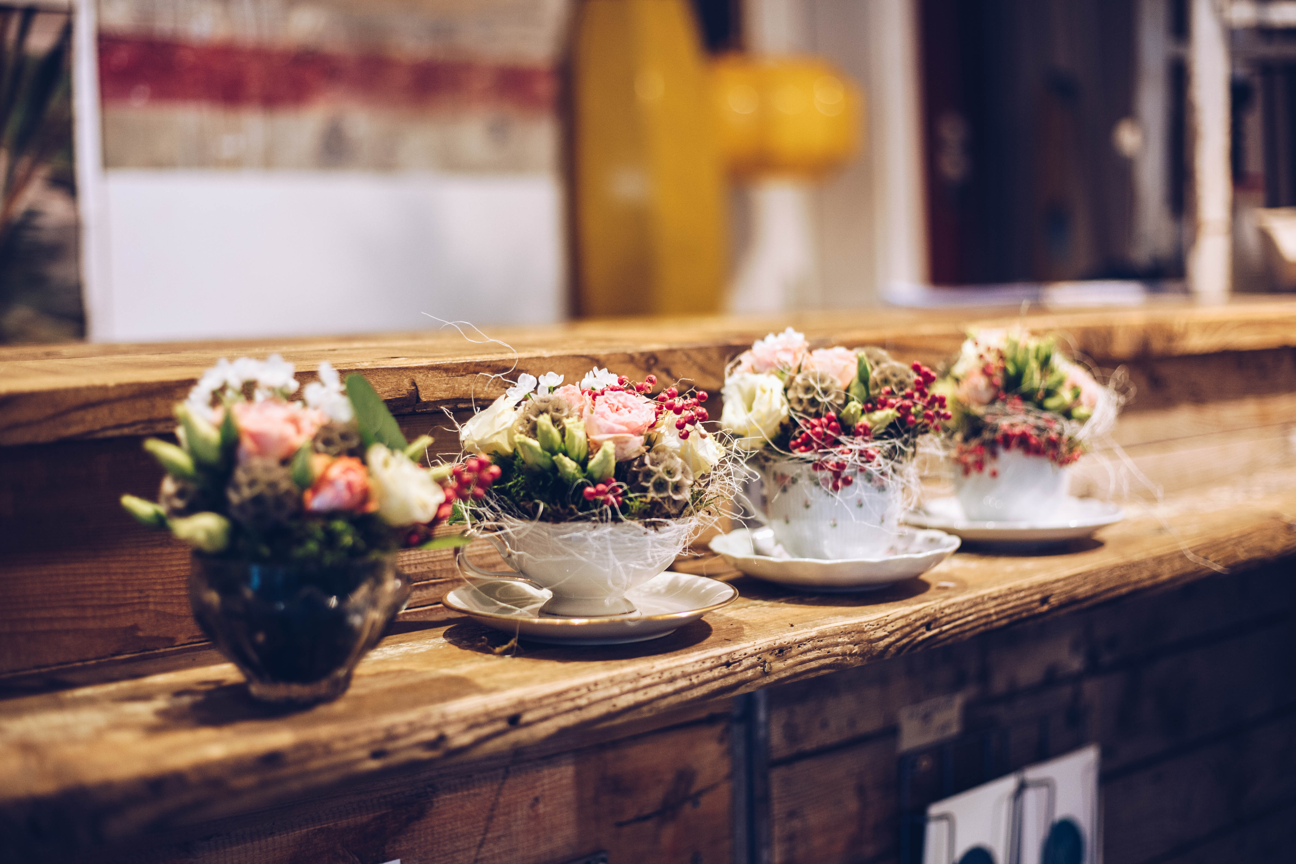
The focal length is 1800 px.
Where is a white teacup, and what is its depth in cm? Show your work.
Pixel: (585, 561)
Edges: (460, 564), (678, 553)
Apparent size = √((678 − 460)² + (564 − 553)²) = 218 px
Actual size ≈ 11.1 cm
Distance from the camera = focal length × actual size / apparent size = 1800 × 11.1 / 218 = 91.7 cm
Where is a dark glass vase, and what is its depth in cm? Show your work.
Pixel: (296, 619)
Edges: (195, 617), (394, 617)
Apparent size = 394 − 195 = 199 px
Actual size ≈ 9.0 cm
Distance from the camera = focal length × actual size / apparent size = 1800 × 9.0 / 199 = 81.4 cm
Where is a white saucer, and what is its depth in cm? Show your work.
Pixel: (610, 630)
Edges: (447, 606), (735, 599)
Apparent size = √((735 − 447)² + (606 − 599)²) = 288 px
Actual size ≈ 15.2 cm
Distance from the camera = focal length × actual size / apparent size = 1800 × 15.2 / 288 = 95.0 cm
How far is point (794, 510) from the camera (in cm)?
104.3
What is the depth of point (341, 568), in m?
0.806
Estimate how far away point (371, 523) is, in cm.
81.4
